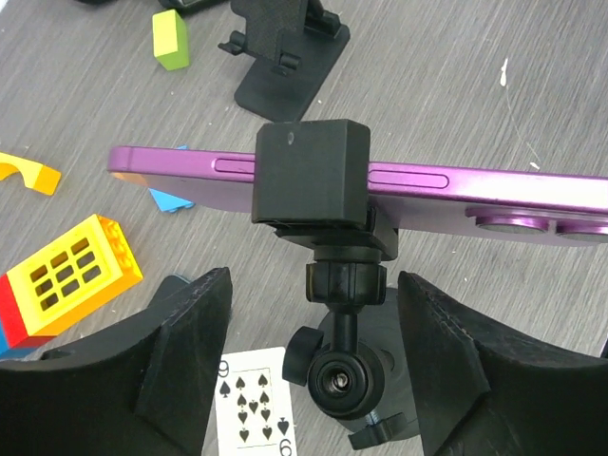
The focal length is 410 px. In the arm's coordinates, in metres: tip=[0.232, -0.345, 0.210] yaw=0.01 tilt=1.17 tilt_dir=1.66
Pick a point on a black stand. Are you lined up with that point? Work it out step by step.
Black stand: at (288, 68)
Where the gripper would land, going straight down: (311, 279)
Error right in the picture ~ -0.045 m
Error up in the picture ~ 0.196 m
Picture right, in the arm's axes = (cos(yaw), sin(yaw)) = (cos(0.01), sin(0.01)) = (1.000, 0.010)
Picture up, in the arm's axes = (-sin(yaw), cos(yaw)) = (-0.010, 1.000)
Move = error right * picture right + error up * picture up = -0.045 * (1.000, 0.010) + 0.196 * (-0.010, 1.000) = (-0.047, 0.196) m
Goal = tip + move = (0.232, -0.345) + (-0.047, 0.196) = (0.185, -0.149) m
Distance to move = sqrt((-0.047)**2 + 0.196**2) = 0.202 m
Lined up (within 0.02 m)? 0.202 >= 0.02, so no
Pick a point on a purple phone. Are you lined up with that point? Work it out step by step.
Purple phone: at (550, 209)
Where the gripper would land, going straight down: (311, 279)
Error right in the picture ~ 0.063 m
Error up in the picture ~ 0.003 m
Picture right, in the arm's axes = (cos(yaw), sin(yaw)) = (cos(0.01), sin(0.01)) = (1.000, 0.010)
Picture up, in the arm's axes = (-sin(yaw), cos(yaw)) = (-0.010, 1.000)
Move = error right * picture right + error up * picture up = 0.063 * (1.000, 0.010) + 0.003 * (-0.010, 1.000) = (0.063, 0.004) m
Goal = tip + move = (0.232, -0.345) + (0.063, 0.004) = (0.295, -0.341) m
Distance to move = sqrt(0.063**2 + 0.004**2) = 0.063 m
Lined up (within 0.02 m)? 0.063 >= 0.02, so no
